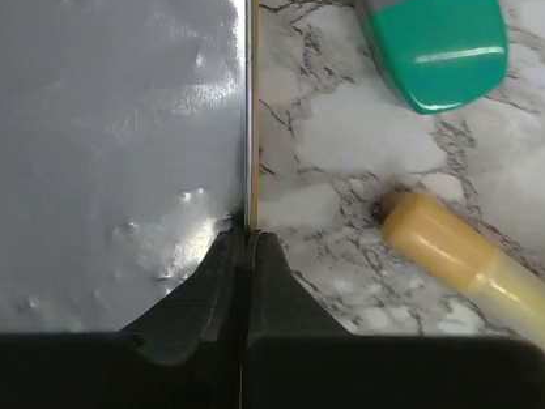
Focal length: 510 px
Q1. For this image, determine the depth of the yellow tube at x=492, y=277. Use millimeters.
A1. 198 millimeters, roughly.

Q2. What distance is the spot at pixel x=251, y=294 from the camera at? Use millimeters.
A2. Roughly 96 millimeters.

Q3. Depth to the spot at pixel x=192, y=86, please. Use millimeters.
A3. Its depth is about 157 millimeters.

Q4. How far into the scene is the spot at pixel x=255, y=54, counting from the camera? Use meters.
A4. Maybe 0.182 meters.

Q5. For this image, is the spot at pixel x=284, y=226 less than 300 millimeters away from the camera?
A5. Yes.

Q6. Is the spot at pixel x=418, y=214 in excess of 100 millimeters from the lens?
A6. Yes.

